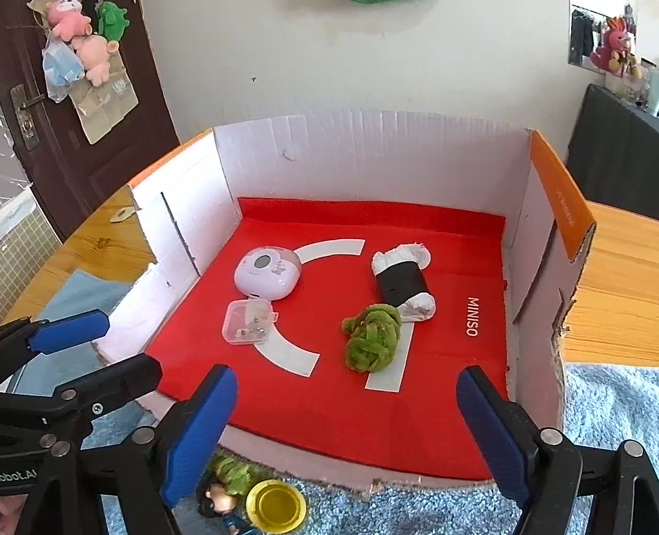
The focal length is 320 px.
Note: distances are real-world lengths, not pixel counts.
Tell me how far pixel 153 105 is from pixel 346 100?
946 millimetres

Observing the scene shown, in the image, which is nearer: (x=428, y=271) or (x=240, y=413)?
(x=240, y=413)

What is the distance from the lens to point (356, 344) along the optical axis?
181 mm

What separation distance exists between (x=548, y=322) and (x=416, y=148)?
0.161m

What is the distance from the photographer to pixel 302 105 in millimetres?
1217

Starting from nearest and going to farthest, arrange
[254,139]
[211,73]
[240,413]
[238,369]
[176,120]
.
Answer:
[240,413], [238,369], [254,139], [211,73], [176,120]

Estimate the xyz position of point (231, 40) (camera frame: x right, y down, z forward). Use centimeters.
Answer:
(-41.7, -95.2, 106.1)

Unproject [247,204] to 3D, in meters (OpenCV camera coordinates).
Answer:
(-0.084, -0.065, 0.318)

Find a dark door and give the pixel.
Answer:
(34, 80)

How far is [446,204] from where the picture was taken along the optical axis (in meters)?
0.253

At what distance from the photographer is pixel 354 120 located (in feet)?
0.780

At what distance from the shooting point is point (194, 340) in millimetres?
225

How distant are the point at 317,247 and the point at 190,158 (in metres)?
0.140

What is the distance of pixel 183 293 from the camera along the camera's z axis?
270 mm

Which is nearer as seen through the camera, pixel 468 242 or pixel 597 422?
pixel 597 422

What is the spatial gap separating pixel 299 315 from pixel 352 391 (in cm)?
7.3

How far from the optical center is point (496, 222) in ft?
0.791

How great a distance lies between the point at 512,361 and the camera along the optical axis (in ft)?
0.565
